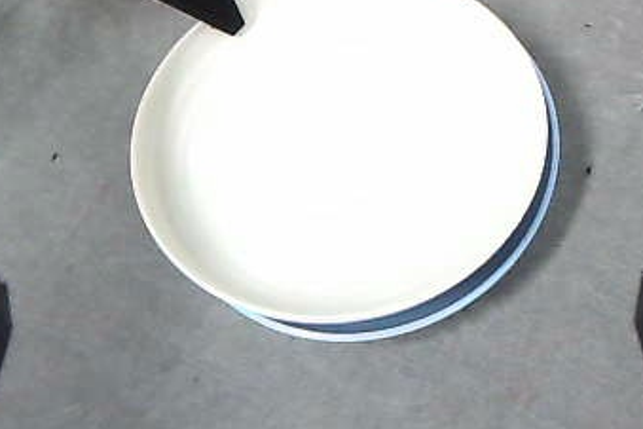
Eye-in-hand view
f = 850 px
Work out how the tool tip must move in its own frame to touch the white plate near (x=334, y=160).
6 mm to the right, 119 mm down, 296 mm forward.
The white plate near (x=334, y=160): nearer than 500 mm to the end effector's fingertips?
Yes.
